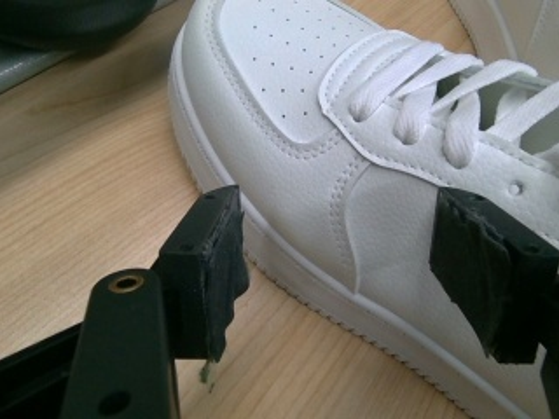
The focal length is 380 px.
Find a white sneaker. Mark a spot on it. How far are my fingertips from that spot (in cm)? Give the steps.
Where the fingertips would meet: pixel (334, 216), depth ≈ 11.2 cm
White sneaker: pixel (311, 124), depth ≈ 12.4 cm
Ahead = object depth − fingertip depth = 12.4 − 11.2 = 1.2 cm
Right of the fingertips ≈ -0.6 cm
Down from the fingertips ≈ -3.0 cm
Total distance = √(ahead² + right² + down²) = √(1.2² + (-0.6)² + (-3.0)²) = 3.3 cm
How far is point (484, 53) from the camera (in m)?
0.256
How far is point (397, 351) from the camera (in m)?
0.147
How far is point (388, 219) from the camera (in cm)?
11.4
